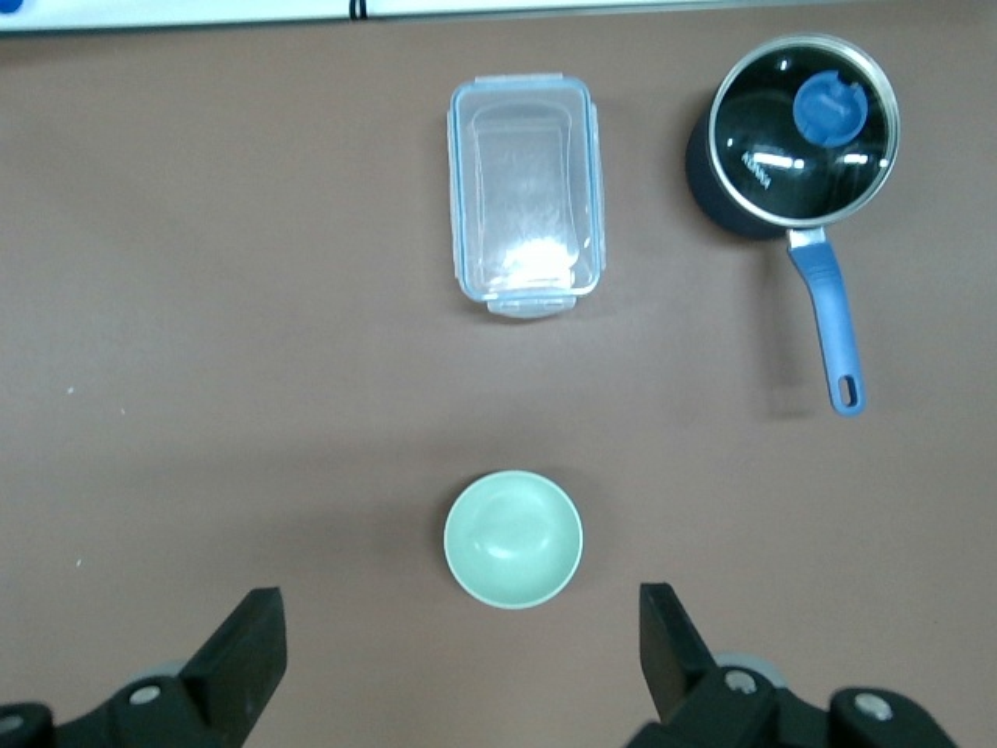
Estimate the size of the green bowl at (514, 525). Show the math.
True size ≈ 13.4 cm
Edge pixels: (513, 471), (513, 608)
Size in pixels = 608 - 471 = 137 px
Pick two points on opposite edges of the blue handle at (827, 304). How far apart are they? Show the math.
True size ≈ 16.4 cm
Edge pixels: (810, 243), (857, 413)
Size in pixels = √((857 - 810)² + (413 - 243)²) = 176 px
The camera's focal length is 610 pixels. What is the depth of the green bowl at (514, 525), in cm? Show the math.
Depth = focal length · true size / size in pixels = 610 · 13.4 / 137 = 59.7 cm
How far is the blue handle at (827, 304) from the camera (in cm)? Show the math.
Depth = focal length · true size / size in pixels = 610 · 16.4 / 176 = 56.8 cm
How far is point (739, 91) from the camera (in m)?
0.57
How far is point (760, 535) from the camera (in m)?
0.64
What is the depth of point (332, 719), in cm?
64.4
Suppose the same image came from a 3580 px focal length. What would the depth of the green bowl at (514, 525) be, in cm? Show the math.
Depth = focal length · true size / size in pixels = 3580 · 13.4 / 137 = 350.2 cm
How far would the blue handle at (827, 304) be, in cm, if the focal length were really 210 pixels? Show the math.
Depth = focal length · true size / size in pixels = 210 · 16.4 / 176 = 19.6 cm
